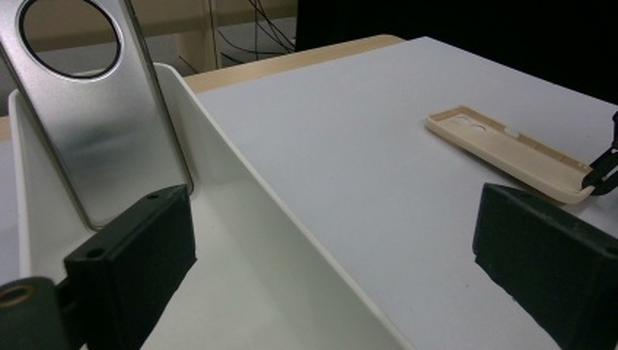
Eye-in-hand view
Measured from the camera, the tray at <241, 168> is 16.4 cm away.
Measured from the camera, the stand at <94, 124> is 21.5 cm away.
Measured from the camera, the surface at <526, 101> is 44.9 cm away.
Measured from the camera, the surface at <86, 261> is 5.8 cm away.
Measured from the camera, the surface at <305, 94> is 41.8 cm away.
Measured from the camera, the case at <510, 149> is 34.7 cm away.
